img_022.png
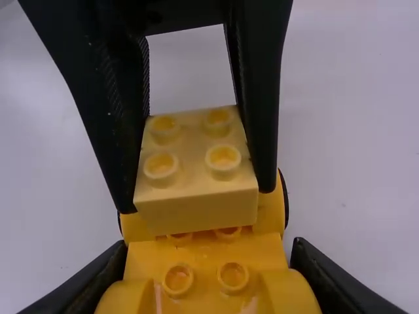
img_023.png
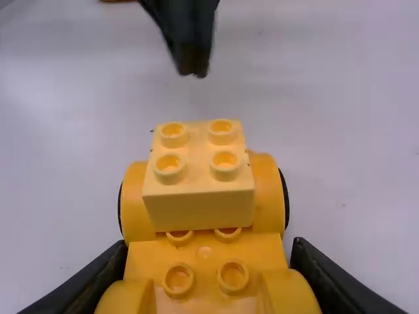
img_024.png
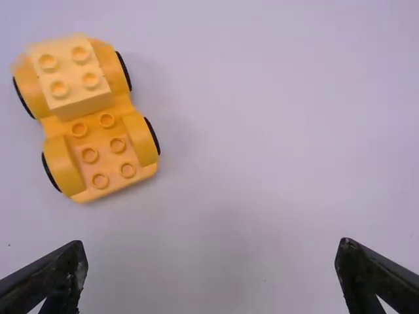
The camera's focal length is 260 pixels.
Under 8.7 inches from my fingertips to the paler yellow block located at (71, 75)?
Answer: yes
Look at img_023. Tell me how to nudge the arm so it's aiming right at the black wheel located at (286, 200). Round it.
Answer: 1 inch right and 1 inch up
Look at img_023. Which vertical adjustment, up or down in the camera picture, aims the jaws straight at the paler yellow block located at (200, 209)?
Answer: up
